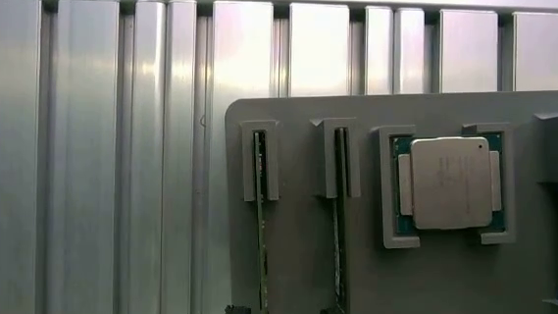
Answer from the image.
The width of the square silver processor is 4.5 centimeters.
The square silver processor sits 18.0 centimeters from the camera.
